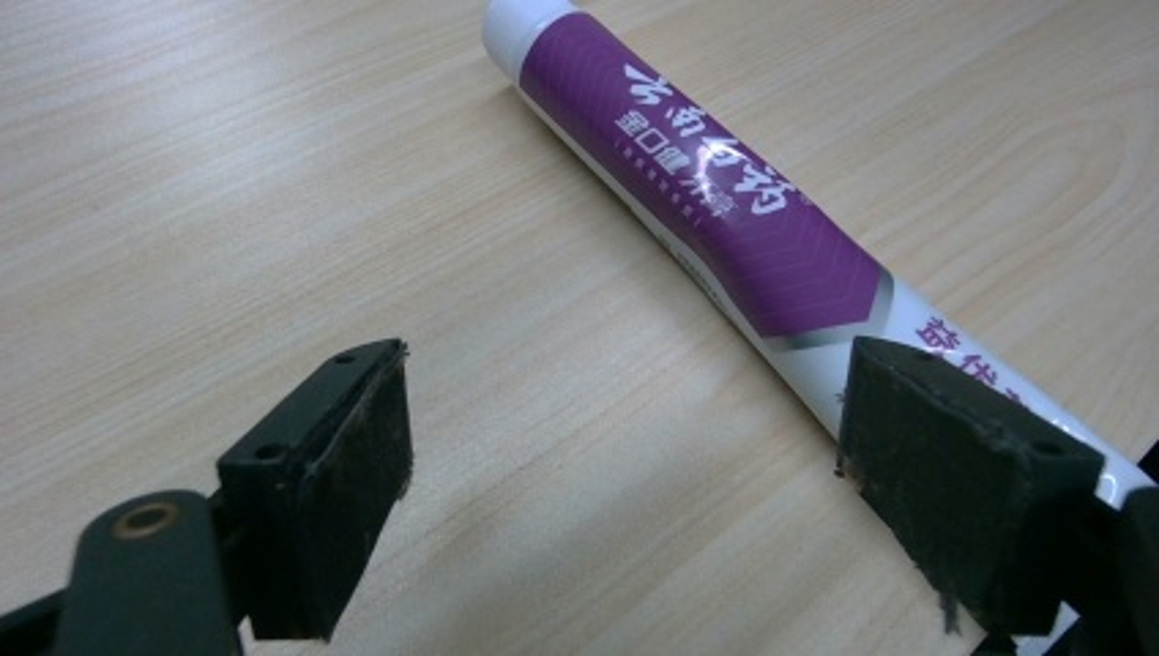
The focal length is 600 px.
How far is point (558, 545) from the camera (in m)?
0.122
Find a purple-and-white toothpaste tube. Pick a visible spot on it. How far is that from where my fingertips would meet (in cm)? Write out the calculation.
Where the fingertips would meet: pixel (630, 367), depth ≈ 11.4 cm
Purple-and-white toothpaste tube: pixel (802, 291), depth ≈ 12.8 cm
Ahead = object depth − fingertip depth = 12.8 − 11.4 = 1.4 cm
Right of the fingertips ≈ 3.9 cm
Down from the fingertips ≈ -1.6 cm
Total distance = √(ahead² + right² + down²) = √(1.4² + 3.9² + (-1.6)²) = 4.4 cm
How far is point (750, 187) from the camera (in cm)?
13.4
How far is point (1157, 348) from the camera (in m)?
0.151
